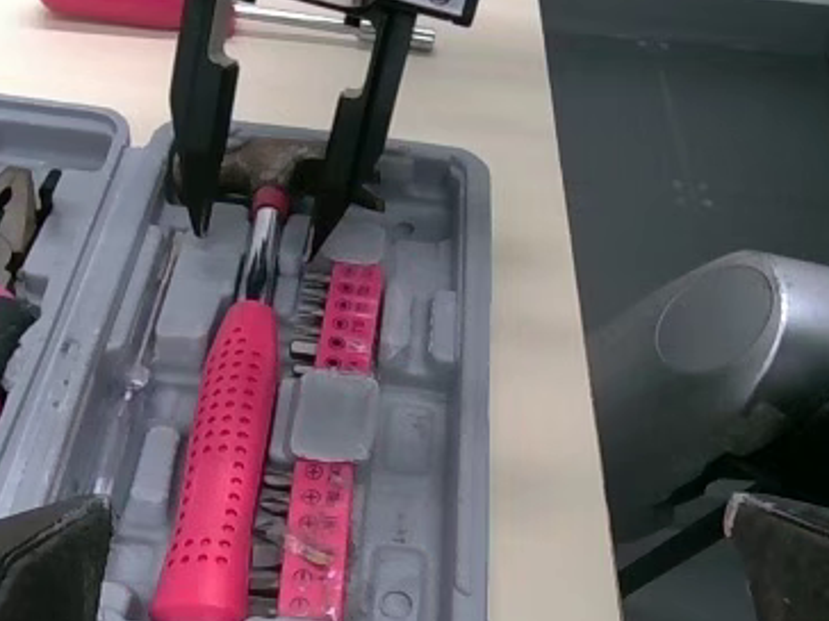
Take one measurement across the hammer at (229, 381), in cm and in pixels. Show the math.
True size ≈ 2.1 cm
Edge pixels: (201, 377), (276, 389)
Size in the image = √((276 - 201)² + (389 - 377)²) = 76 px
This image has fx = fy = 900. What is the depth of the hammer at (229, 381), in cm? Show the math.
Distance = focal length · true size / size in the image = 900 · 2.1 / 76 = 24.9 cm
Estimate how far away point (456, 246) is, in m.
0.292
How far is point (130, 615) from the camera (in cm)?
20.9
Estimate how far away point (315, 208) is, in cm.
27.5
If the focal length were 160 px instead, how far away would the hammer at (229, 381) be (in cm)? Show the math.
Distance = focal length · true size / size in the image = 160 · 2.1 / 76 = 4.4 cm
